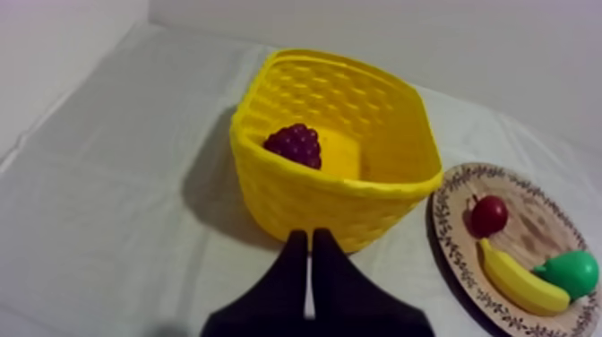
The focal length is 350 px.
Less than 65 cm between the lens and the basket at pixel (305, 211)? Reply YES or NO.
YES.

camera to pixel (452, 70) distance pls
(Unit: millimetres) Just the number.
660

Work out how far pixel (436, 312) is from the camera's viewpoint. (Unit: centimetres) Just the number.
31

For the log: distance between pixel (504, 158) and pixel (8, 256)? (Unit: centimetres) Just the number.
75

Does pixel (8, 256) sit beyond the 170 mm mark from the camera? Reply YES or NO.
YES.

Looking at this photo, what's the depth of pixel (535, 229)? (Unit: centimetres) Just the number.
44

